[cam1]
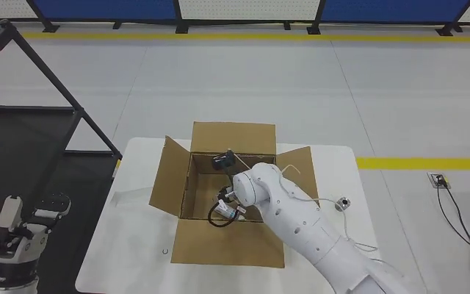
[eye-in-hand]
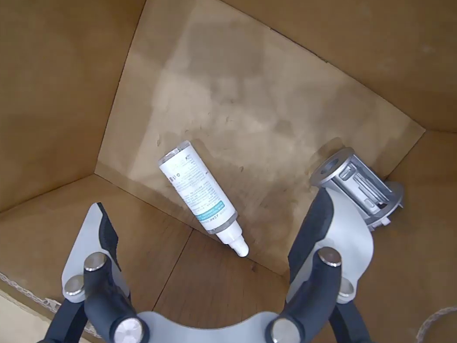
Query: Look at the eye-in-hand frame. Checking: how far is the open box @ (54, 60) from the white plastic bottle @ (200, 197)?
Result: 15.6 cm
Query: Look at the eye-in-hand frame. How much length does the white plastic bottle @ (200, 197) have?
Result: 14.0 cm
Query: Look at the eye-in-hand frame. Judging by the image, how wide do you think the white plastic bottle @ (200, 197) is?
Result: 3.8 cm
